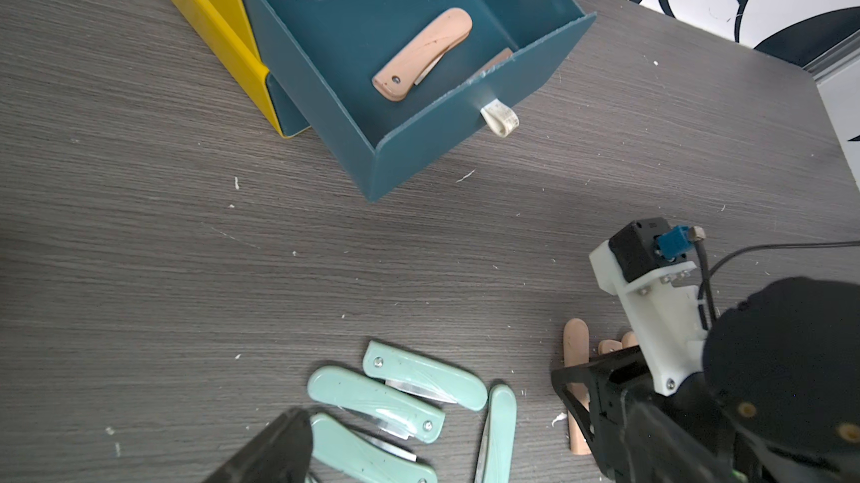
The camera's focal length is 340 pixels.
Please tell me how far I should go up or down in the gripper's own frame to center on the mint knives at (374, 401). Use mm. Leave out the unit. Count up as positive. -112
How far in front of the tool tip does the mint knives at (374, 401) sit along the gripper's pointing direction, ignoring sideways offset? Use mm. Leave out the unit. 98
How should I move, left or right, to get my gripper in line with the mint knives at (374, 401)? left
